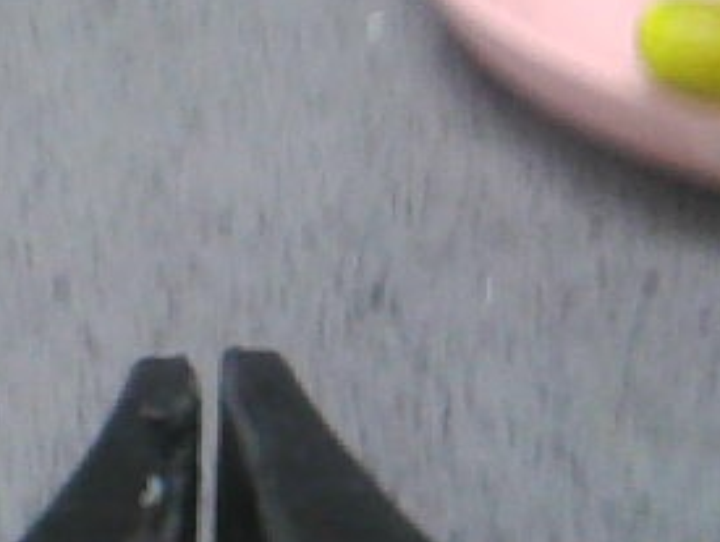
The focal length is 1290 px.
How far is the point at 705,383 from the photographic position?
0.20 metres

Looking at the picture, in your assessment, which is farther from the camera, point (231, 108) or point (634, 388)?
point (231, 108)

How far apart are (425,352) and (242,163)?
6.3cm

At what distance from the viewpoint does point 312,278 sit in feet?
0.73

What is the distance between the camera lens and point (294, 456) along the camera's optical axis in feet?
0.30

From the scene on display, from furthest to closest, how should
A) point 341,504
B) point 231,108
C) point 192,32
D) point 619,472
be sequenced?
point 192,32 → point 231,108 → point 619,472 → point 341,504

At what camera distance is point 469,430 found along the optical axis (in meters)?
0.20

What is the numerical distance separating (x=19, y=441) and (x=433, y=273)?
0.07 metres

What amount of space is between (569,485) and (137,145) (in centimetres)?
11.3

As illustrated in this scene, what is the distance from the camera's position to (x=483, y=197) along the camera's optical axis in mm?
242

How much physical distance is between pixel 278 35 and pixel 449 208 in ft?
0.25

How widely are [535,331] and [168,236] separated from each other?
0.07 metres

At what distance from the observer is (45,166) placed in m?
0.25

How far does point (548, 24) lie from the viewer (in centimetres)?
28.6

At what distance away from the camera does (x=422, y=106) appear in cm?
26.8

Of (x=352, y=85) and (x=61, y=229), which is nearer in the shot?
(x=61, y=229)

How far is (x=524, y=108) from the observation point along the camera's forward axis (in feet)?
0.88

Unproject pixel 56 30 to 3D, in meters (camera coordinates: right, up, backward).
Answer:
(-0.071, 0.057, -0.295)

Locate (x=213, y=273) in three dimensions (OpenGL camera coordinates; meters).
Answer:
(-0.025, -0.001, -0.223)

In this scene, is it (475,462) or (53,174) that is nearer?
(475,462)

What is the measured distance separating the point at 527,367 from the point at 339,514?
0.405 feet

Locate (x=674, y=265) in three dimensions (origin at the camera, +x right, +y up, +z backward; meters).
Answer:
(0.052, 0.001, -0.227)

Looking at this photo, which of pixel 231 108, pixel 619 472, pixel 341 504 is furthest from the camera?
pixel 231 108
